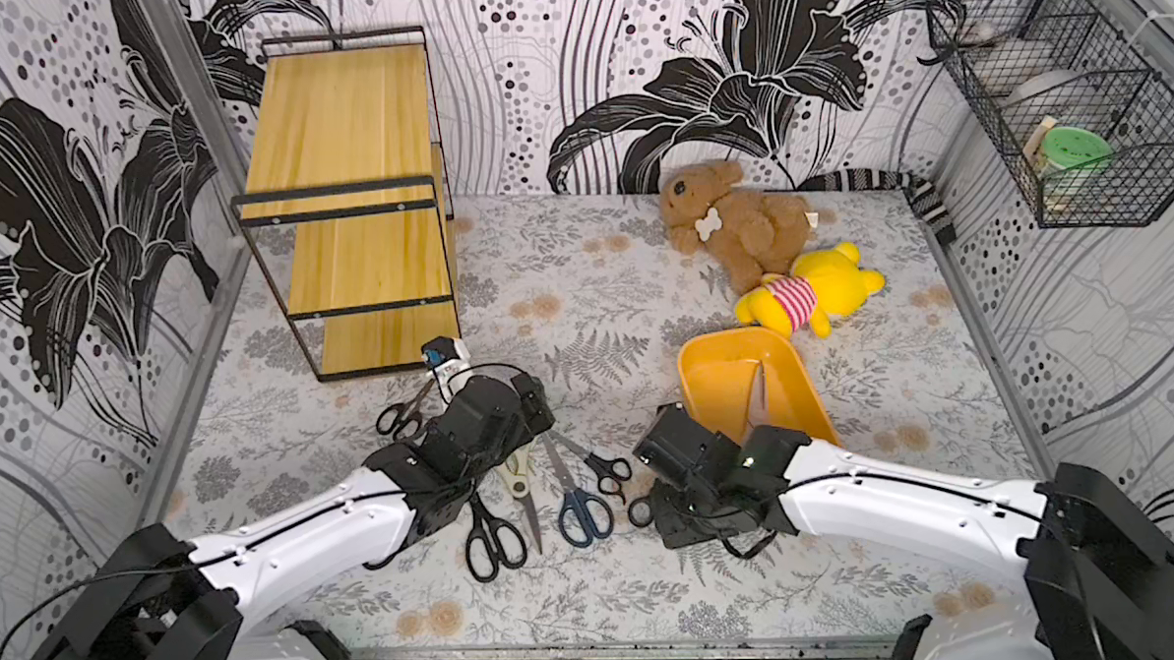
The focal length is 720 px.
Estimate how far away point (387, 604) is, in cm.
82.8
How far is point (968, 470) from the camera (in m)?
0.92
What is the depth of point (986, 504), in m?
0.48
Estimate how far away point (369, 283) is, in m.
0.91
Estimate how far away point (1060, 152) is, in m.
0.80
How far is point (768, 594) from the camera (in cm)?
82.7
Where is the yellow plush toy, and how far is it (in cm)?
(817, 289), 102.5 cm
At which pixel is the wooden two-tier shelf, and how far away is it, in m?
(353, 233), 0.957 m
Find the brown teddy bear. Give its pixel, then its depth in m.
(753, 237), 1.034 m
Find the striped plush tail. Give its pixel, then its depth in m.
(837, 179), 1.238 m
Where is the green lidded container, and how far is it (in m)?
(1067, 155), 0.798 m
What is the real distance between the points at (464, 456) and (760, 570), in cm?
41.9
